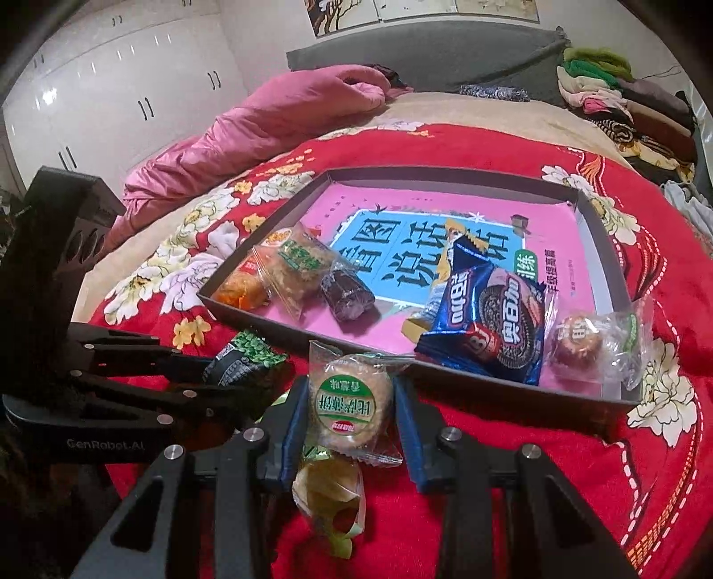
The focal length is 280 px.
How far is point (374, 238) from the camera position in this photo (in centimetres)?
23.9

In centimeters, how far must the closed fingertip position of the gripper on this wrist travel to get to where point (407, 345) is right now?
4.6

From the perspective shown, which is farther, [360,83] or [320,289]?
[360,83]

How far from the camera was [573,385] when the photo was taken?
0.109 m

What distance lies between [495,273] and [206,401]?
0.156 metres

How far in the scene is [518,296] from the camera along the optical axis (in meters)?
0.120

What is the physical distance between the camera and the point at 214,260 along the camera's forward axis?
31.0 cm

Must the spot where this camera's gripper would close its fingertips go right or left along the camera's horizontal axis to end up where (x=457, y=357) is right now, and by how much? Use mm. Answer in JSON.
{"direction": "right", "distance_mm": 47}

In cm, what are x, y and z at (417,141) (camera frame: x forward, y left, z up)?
(42.7, -11.9, 31.6)

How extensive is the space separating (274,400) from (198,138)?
92.9 cm

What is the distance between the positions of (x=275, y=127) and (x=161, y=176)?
35.0 centimetres

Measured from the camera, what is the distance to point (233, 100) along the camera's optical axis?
1.919 metres

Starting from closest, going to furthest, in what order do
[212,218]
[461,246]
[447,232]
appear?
[461,246] → [447,232] → [212,218]

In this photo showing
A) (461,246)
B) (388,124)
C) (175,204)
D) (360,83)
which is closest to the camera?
(461,246)

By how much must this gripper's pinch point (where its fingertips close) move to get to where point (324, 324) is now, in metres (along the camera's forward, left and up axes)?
(0.057, 0.021, 0.028)

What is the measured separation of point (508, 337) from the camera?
0.372 ft

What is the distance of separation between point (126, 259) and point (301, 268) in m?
0.558

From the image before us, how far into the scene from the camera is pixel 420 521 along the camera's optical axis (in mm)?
97

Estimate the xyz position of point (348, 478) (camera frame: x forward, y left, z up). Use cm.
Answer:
(10.9, 0.2, -7.7)

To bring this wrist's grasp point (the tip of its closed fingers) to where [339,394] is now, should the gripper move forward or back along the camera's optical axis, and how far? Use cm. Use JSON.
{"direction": "back", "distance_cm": 2.4}

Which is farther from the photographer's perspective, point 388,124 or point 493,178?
point 388,124

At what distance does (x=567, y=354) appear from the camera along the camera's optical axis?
0.341 feet

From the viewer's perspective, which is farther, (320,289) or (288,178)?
(288,178)

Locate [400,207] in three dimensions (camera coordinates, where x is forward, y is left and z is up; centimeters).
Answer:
(26.4, -4.8, 10.7)

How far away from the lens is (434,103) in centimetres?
87.5

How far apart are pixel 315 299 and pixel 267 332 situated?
0.047 meters

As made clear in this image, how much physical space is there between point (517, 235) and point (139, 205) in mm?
863
